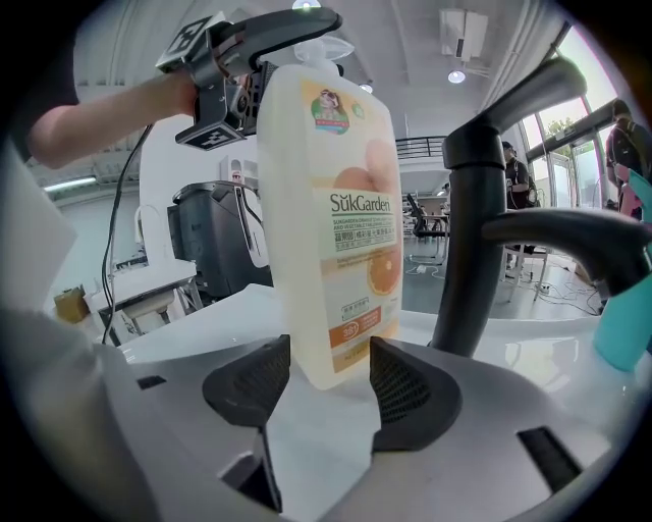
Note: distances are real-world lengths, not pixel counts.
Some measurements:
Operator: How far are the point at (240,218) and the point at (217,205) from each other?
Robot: 24 cm.
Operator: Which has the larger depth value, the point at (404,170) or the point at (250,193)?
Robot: The point at (404,170).
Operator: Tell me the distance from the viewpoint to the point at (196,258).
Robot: 104 cm.
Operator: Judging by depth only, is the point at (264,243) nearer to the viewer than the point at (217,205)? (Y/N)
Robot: N.
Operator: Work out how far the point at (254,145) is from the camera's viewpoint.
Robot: 250 cm.
